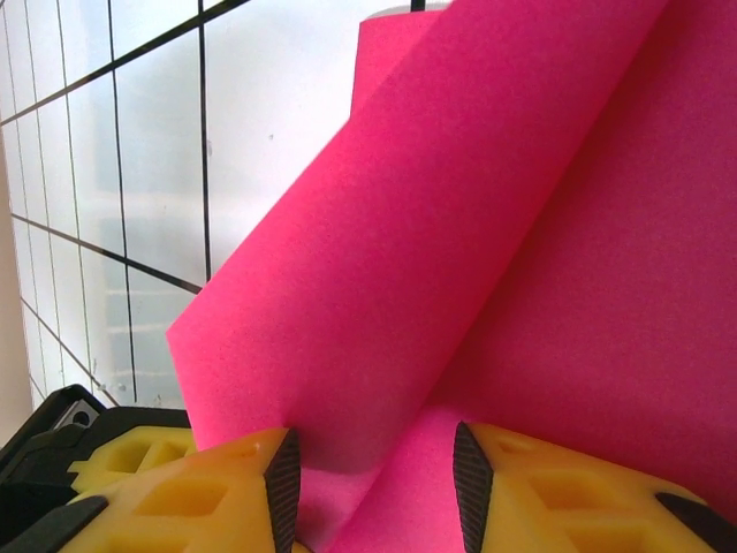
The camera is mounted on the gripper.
Camera distance of the surface at <212, 107>? Tell me briefly.
Looks like 6.3 inches.
Distance of the surface at <107, 434> from the lens? Tell me briefly.
About 5.1 inches from the camera.
Estimate depth: the surface at <76, 138>. Tell me briefly.
11.5 inches or so.
Check whether the distance from the camera to the surface at <147, 423> exceeds 9 inches. (Y/N)
N.
Tell which is farther away: the surface at <553, 149> or the surface at <43, 20>. Tell me briefly.
Looks like the surface at <43, 20>.
depth of the surface at <366, 375>
Tell me briefly.
Looks like 3.6 inches.
Using depth, how far is the surface at <553, 149> from the surface at <107, 434>? Tell me briefly.
I get 5.3 inches.
how far away is the surface at <76, 138> from the surface at <43, 20>
Tell me briefly.
About 4.1 inches apart.
